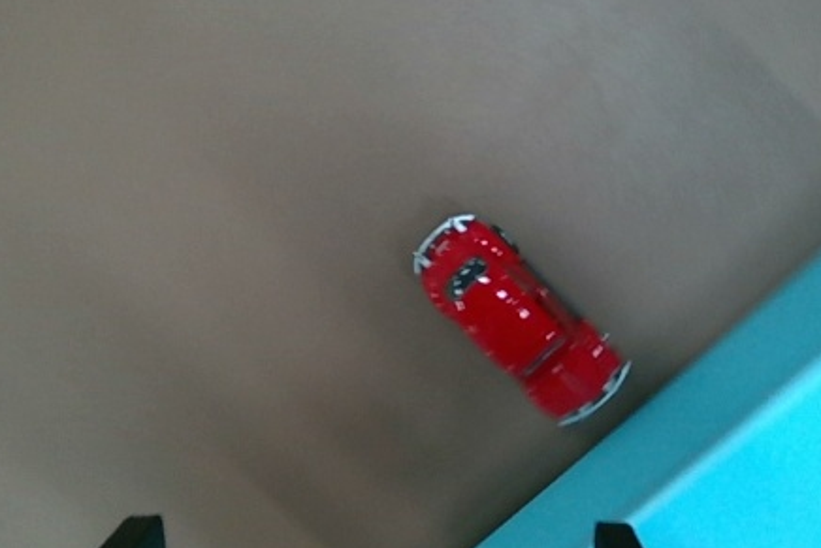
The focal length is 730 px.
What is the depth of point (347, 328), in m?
0.374
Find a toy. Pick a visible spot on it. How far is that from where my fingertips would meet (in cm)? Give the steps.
Where the fingertips would meet: pixel (386, 539), depth: about 16.4 cm
Toy: pixel (516, 315), depth: about 32.5 cm
Ahead = object depth - fingertip depth = 32.5 - 16.4 = 16.1 cm
Right of the fingertips: about 4.8 cm
Down from the fingertips: about -4.1 cm
Straight-line distance = sqrt(ahead^2 + right^2 + down^2) = sqrt(16.1^2 + 4.8^2 + (-4.1)^2) = 17.3 cm
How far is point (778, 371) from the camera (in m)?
0.269
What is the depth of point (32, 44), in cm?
36.5
